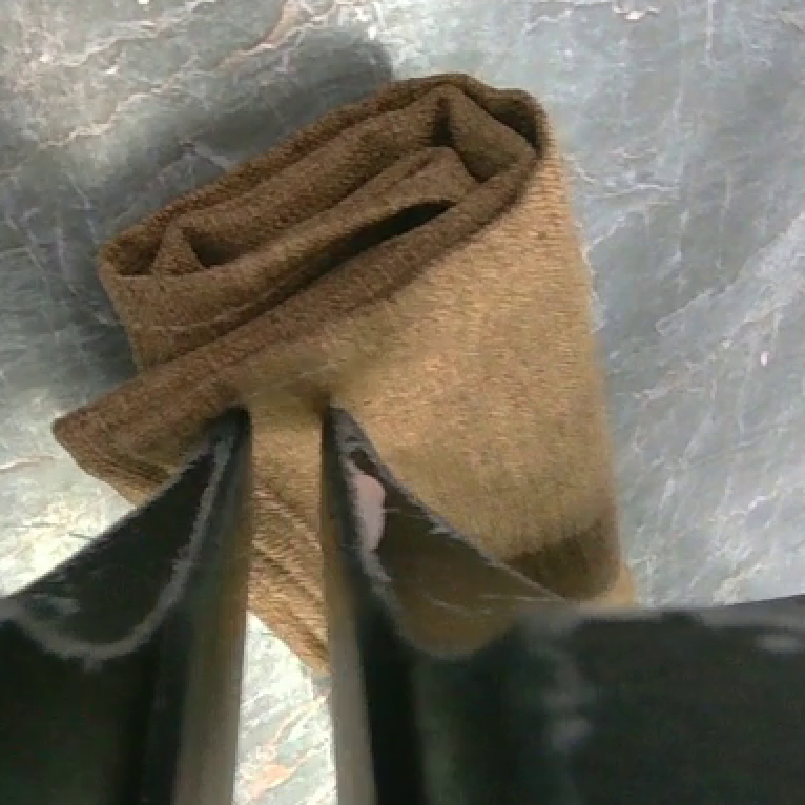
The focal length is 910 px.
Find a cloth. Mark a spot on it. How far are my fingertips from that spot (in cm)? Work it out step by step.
Where the fingertips would meet: pixel (282, 430), depth ≈ 14.9 cm
Cloth: pixel (356, 280), depth ≈ 13.6 cm
Ahead = object depth − fingertip depth = 13.6 − 14.9 = -1.3 cm
Right of the fingertips ≈ 1.1 cm
Down from the fingertips ≈ -2.4 cm
Total distance = √(ahead² + right² + down²) = √((-1.3)² + 1.1² + (-2.4)²) = 2.9 cm
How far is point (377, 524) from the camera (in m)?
0.095
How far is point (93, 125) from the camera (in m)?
0.131
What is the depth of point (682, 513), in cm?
28.3
